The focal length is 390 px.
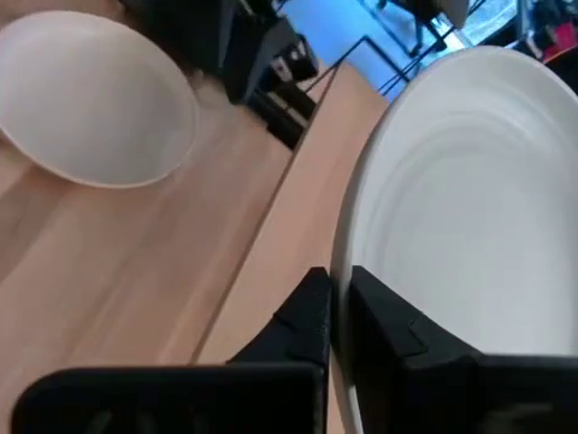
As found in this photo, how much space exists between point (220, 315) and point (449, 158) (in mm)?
156

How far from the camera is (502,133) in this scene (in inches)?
6.17

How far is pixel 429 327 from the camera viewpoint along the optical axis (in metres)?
0.07

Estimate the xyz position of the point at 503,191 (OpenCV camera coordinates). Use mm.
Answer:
(90, -11, 159)

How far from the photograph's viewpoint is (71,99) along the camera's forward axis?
0.38 m

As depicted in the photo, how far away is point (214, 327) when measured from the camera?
0.23 metres

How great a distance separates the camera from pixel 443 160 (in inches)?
5.73

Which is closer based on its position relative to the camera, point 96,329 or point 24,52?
point 96,329

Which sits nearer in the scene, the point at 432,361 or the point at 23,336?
the point at 432,361

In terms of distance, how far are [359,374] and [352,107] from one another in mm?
334

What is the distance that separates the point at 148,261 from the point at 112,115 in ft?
0.50

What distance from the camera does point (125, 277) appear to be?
1.155 feet

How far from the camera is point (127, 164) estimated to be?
38.1 centimetres

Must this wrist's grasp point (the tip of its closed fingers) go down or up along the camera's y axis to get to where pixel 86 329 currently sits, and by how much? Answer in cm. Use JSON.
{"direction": "down", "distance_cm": 7.3}

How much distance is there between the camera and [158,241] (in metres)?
0.38

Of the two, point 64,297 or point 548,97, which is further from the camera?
point 64,297

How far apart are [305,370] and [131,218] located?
14.55 inches

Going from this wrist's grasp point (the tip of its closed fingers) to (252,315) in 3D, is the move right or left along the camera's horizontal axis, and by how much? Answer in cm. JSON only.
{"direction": "left", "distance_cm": 3.7}

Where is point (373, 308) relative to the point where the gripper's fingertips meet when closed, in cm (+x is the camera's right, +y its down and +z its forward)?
(0.3, 0.0, -3.1)

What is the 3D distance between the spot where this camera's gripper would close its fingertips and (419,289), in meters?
0.04

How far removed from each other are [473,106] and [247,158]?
353mm

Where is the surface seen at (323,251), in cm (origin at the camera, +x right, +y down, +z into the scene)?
(2.6, 2.6, 29.6)

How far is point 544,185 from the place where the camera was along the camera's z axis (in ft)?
0.55

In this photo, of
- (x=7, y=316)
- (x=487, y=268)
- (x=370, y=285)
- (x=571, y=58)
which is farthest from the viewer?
(x=571, y=58)

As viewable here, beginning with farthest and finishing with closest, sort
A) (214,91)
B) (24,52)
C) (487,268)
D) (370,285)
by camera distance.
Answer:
(214,91)
(24,52)
(487,268)
(370,285)

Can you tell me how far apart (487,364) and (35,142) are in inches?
15.41

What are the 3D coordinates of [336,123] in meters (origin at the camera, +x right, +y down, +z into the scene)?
(0.044, -0.086, 0.358)
